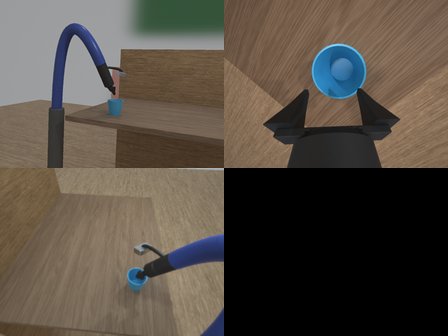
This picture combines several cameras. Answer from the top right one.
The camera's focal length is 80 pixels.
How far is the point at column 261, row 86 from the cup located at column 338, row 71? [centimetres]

My estimate is 26.0 centimetres.

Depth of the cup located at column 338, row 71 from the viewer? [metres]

0.219 metres from the camera.

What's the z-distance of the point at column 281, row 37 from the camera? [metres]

Somewhere near 0.224 metres.

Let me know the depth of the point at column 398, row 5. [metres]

Roughly 0.172 metres from the viewpoint.

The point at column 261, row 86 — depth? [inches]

Its depth is about 10.7 inches.

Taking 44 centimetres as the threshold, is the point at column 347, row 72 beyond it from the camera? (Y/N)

N

